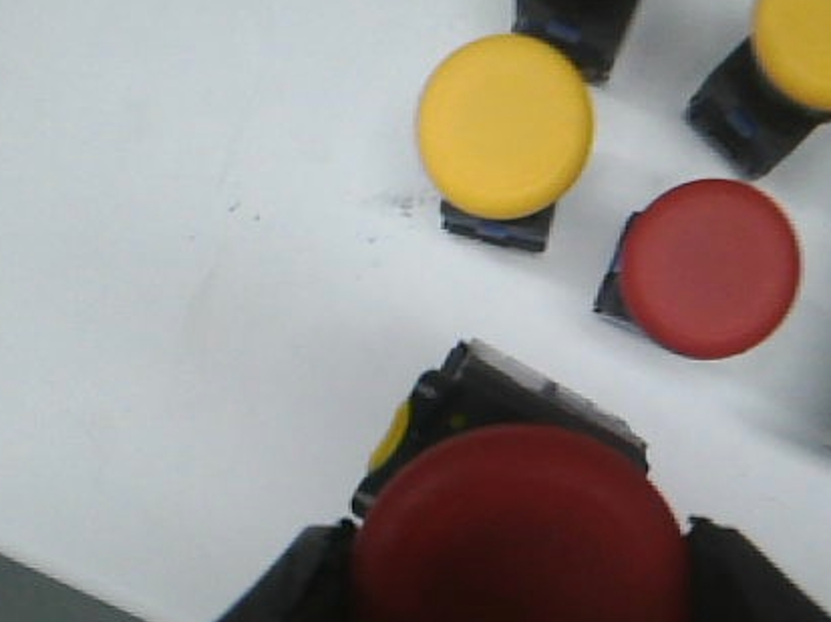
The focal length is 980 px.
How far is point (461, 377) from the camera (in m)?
0.149
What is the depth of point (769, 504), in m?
0.283
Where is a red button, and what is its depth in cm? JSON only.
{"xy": [520, 558], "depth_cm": 11.0}
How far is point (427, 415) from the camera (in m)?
0.149
